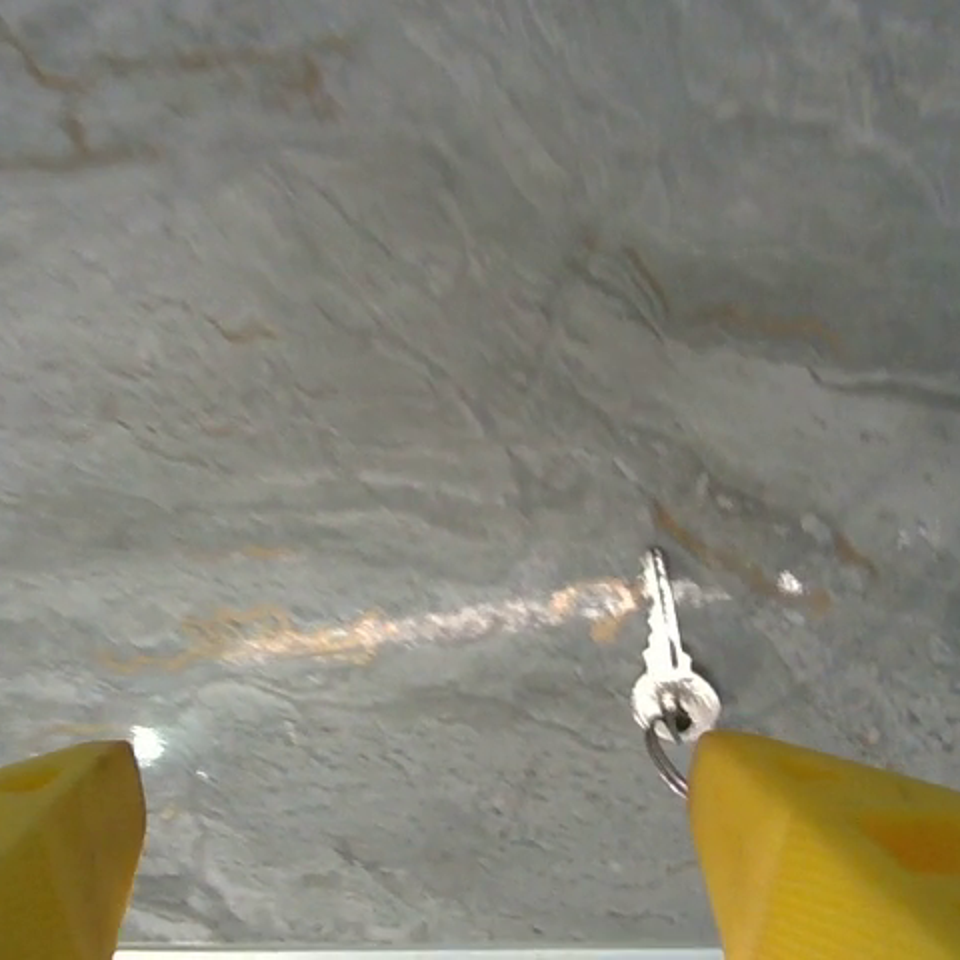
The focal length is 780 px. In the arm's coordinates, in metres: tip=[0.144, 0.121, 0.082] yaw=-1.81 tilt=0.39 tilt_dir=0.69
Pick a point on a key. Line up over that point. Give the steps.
Key: pixel (661, 645)
Going straight down, the gripper lands at: (521, 589)
Error right in the picture ≈ 0.027 m
Error up in the picture ≈ -0.010 m
Picture right, in the arm's axes = (cos(yaw), sin(yaw)) = (cos(-1.81), sin(-1.81)) = (-0.237, -0.972)
Picture up, in the arm's axes = (-sin(yaw), cos(yaw)) = (0.972, -0.237)
Move = error right * picture right + error up * picture up = 0.027 * (-0.237, -0.972) + (-0.010) * (0.972, -0.237) = (-0.016, -0.024) m
Goal = tip + move = (0.144, 0.121) + (-0.016, -0.024) = (0.128, 0.097) m
Distance to move = sqrt((-0.016)^2 + (-0.024)^2) = 0.029 m
Lined up before moving (within 0.02 m)? 0.029 >= 0.02, so no
